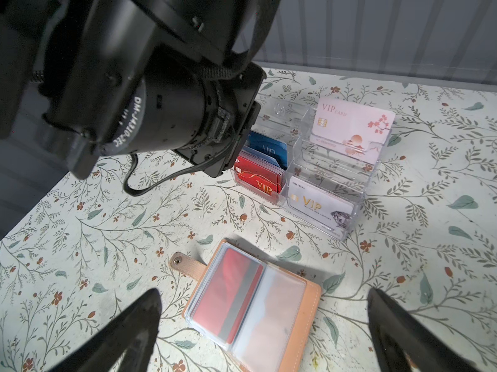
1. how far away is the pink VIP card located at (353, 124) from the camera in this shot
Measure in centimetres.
24.4 centimetres
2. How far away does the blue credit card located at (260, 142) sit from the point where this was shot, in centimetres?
31.3 centimetres
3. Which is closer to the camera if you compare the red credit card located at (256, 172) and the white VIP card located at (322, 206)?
the white VIP card
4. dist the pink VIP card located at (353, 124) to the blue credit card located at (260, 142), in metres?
0.130 metres
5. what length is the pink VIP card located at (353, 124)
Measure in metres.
0.085 metres
